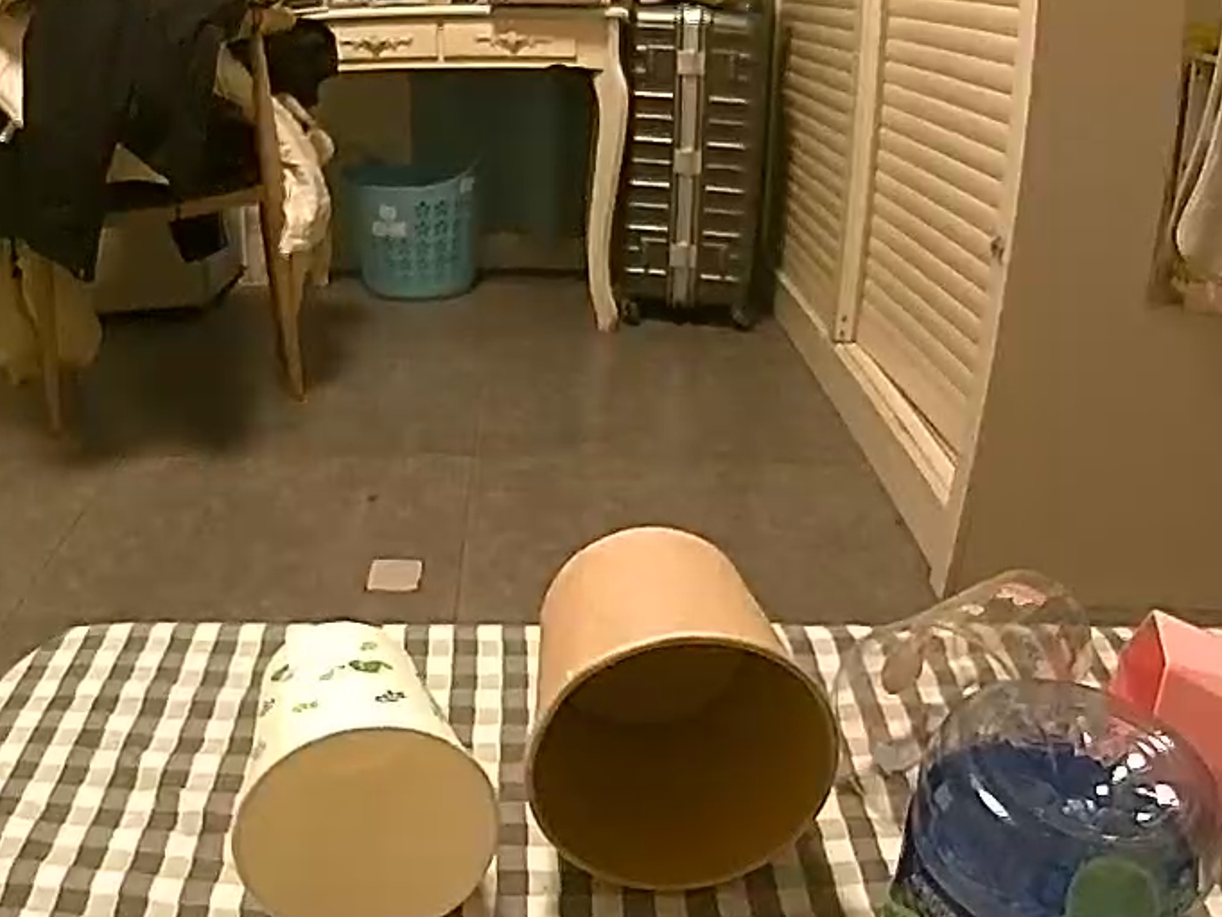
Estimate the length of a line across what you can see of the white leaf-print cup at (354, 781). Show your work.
True size ≈ 6.7 cm
Edges: (249, 760), (497, 811)
Apparent size = √((497 - 249)² + (811 - 760)²) = 253 px
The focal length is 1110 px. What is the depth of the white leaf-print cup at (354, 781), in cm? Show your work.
Distance = focal length × true size / apparent size = 1110 × 6.7 / 253 = 29.4 cm
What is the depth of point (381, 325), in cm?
239.3
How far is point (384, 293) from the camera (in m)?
2.55
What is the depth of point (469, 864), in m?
0.30
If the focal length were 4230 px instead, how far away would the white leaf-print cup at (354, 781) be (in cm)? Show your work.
Distance = focal length × true size / apparent size = 4230 × 6.7 / 253 = 112.0 cm
